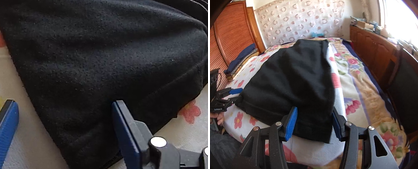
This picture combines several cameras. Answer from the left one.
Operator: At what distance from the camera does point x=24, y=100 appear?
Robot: 0.128 metres
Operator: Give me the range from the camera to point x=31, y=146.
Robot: 0.113 metres
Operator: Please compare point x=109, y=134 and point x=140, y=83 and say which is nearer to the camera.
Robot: point x=109, y=134
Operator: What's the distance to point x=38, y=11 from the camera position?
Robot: 0.154 metres
